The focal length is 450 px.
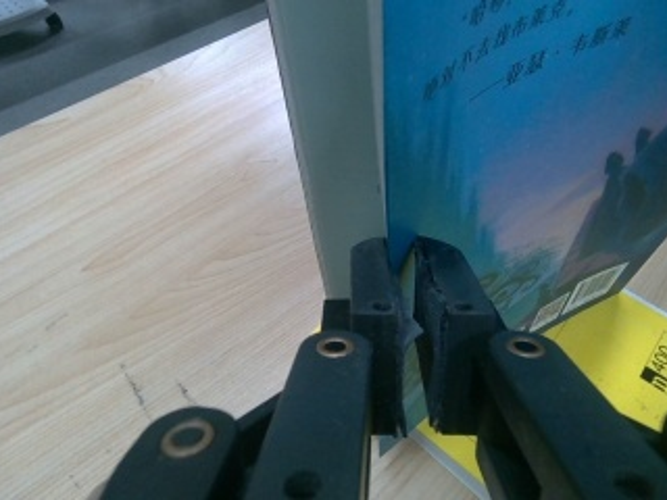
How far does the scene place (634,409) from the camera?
8.78 inches

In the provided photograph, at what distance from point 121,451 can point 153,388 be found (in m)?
0.034

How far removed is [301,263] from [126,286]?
11.3cm

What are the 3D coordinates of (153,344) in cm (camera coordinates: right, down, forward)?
(-10.6, 5.6, 27.2)

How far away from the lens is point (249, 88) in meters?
0.418

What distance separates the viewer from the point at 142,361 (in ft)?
0.873

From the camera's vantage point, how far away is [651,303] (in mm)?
269

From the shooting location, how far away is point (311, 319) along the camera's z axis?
0.275 metres

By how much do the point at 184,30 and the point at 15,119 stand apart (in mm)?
623

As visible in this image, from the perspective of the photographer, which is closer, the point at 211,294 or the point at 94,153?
the point at 211,294

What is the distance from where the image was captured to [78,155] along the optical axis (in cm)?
37.6

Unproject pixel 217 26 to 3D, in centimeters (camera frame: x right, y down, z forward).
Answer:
(-41.3, -80.5, 163.8)

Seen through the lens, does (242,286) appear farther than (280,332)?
Yes

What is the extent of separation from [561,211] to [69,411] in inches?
10.34

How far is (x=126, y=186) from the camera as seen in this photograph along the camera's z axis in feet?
1.153

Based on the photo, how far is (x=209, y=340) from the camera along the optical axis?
0.889 feet

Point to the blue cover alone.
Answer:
[507,153]

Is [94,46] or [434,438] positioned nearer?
[434,438]
